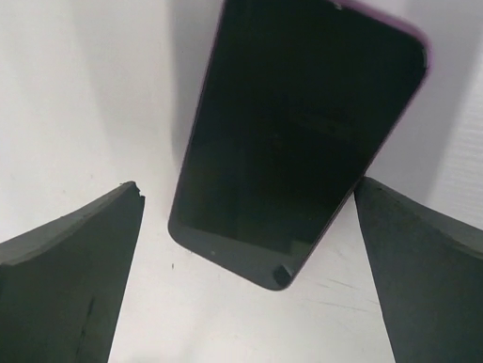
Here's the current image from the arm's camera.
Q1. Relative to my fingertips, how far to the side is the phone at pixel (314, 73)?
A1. Estimate: 2.3 cm right.

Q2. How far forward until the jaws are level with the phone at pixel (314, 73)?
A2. 1.9 cm along the approach axis.

